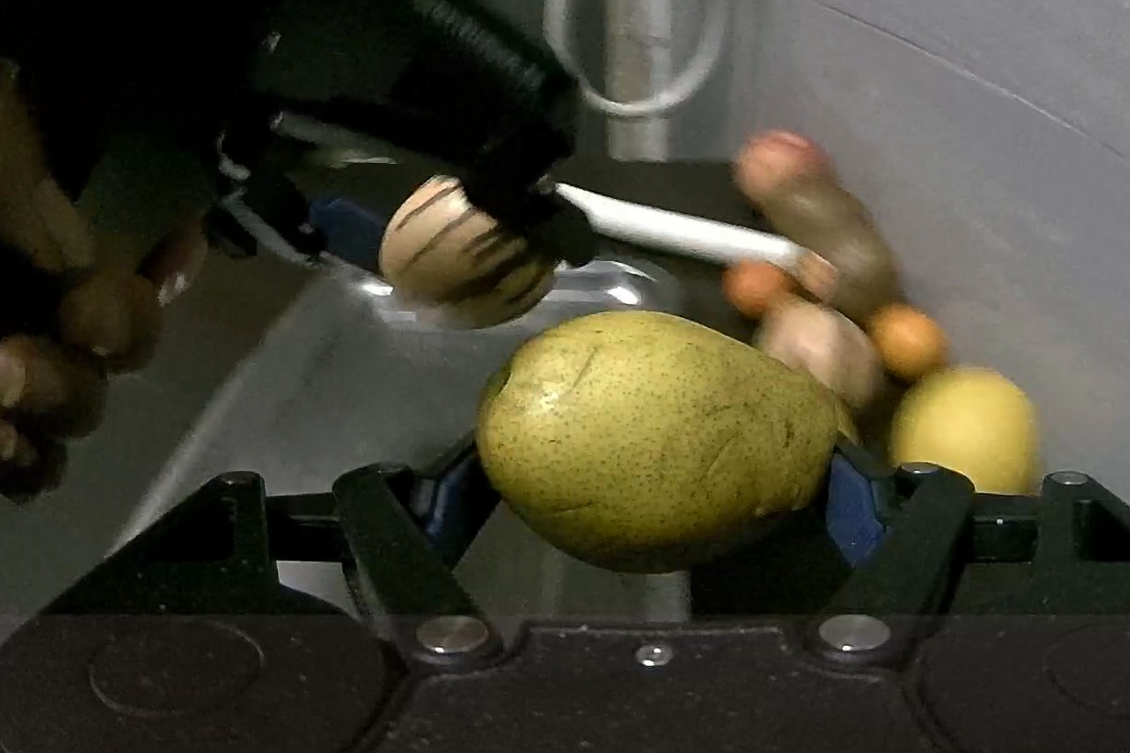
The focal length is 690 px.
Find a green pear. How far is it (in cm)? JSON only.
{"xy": [656, 437], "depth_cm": 10.1}
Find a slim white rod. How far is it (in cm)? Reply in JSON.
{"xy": [684, 226], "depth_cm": 39.8}
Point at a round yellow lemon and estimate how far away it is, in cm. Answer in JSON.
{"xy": [967, 427], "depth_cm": 21.0}
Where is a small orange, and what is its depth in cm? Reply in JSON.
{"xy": [907, 341], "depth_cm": 29.3}
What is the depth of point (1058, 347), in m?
0.207
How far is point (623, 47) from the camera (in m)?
0.770
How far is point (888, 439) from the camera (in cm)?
27.1
